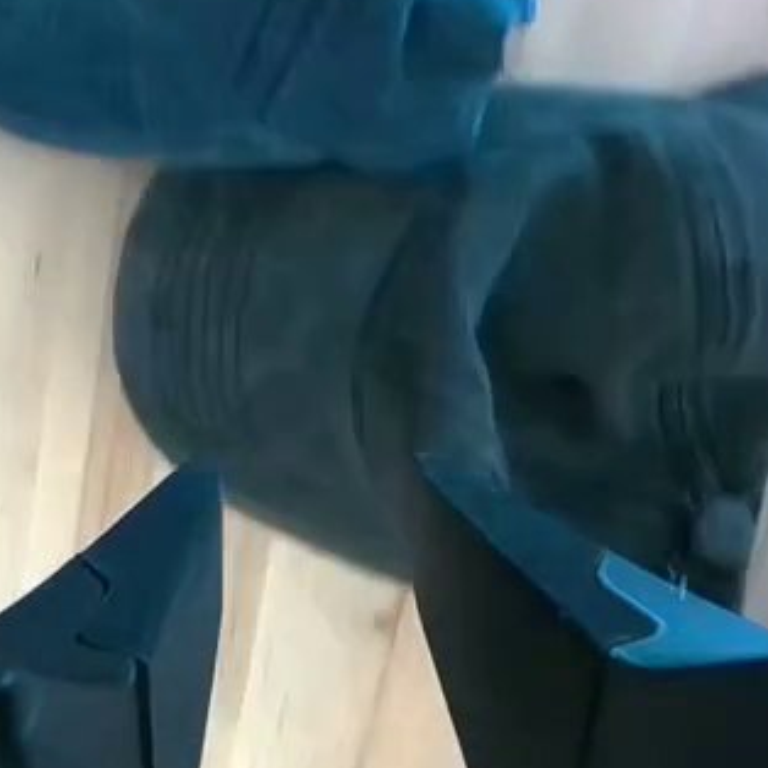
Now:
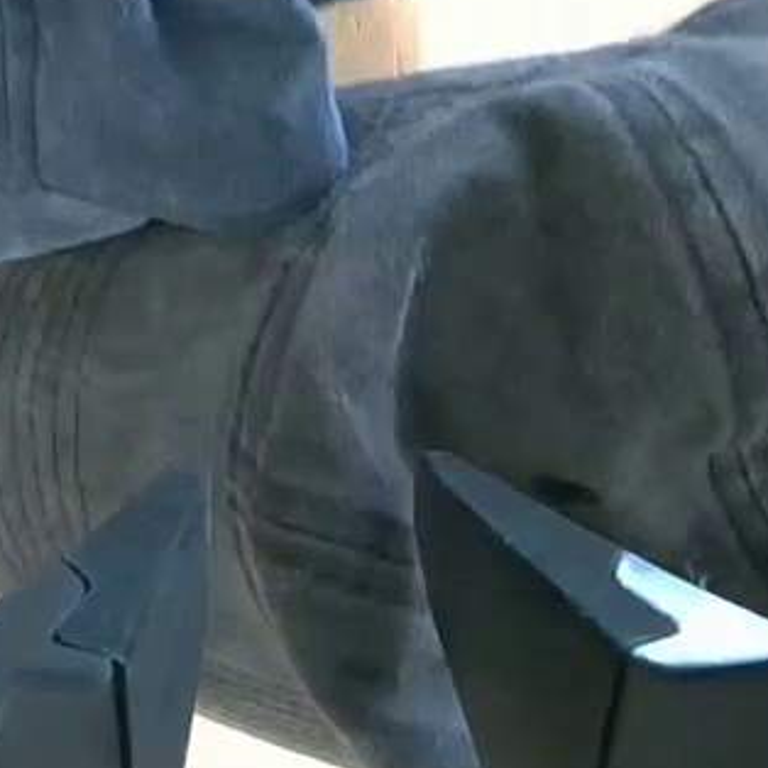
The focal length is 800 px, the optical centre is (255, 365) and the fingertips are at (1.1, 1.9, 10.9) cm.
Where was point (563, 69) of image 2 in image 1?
[629, 109]
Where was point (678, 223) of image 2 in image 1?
[690, 229]
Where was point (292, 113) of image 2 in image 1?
[462, 111]
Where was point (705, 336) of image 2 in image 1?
[688, 301]
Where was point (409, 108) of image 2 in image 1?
[521, 112]
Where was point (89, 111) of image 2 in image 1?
[326, 83]
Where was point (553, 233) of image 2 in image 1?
[610, 220]
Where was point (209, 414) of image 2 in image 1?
[349, 303]
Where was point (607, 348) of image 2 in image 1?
[630, 295]
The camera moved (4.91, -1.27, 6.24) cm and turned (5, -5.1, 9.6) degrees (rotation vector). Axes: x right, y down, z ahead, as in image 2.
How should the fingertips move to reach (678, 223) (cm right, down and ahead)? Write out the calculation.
Match in image 1: (690, 229)
Lens distortion: small
With the camera's turn undone = (690, 229) rotated by (-5, 5.1, -9.6) degrees = (755, 215)
Parallax in x = 755 - 678 = 77 px
Pixels from centre = 755 - 255 = 500 px
Depth = (focal length * move right - pixels from centre * move ahead) / parallax = (800 * 4.91 - 500 * 6.24) / 77 = (3928 - 3120) / 77 = 808 / 77 = 10.5 cm
Right of the camera = (x - centre x) * depth / focal length = (678 - 255) * 10.5 / 800 = 5.6 cm
Down from the camera = (y - centre y) * depth / focal length = (223 - 365) * 10.5 / 800 = -1.9 cm
From the fingertips = (right, down, depth) - fingertips = (5.6, -1.9, 10.5) - (1.1, 1.9, 10.9) = (4.5, -3.8, -0.4) cm
If I closed now, would that point be between the fingertips? no
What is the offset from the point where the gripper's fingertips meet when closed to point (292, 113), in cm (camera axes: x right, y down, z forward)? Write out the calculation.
Match in image 1: (462, 111)
Lens distortion: small
With the camera's turn undone = (462, 111) rotated by (-5, 5.1, -9.6) degrees = (493, 144)
Parallax in x = 493 - 292 = 201 px
Pixels from centre = 493 - 255 = 238 px
Depth = (focal length * move right - pixels from centre * move ahead) / parallax = (800 * 4.91 - 238 * 6.24) / 201 = (3928 - 1485.12) / 201 = 2442.88 / 201 = 12.2 cm
Right of the camera = (x - centre x) * depth / focal length = (292 - 255) * 12.2 / 800 = 0.6 cm
Down from the camera = (y - centre y) * depth / focal length = (113 - 365) * 12.2 / 800 = -3.8 cm
From the fingertips = (right, down, depth) - fingertips = (0.6, -3.8, 12.2) - (1.1, 1.9, 10.9) = (-0.5, -5.7, 1.3) cm
If I closed now, would that point be between the fingertips? no
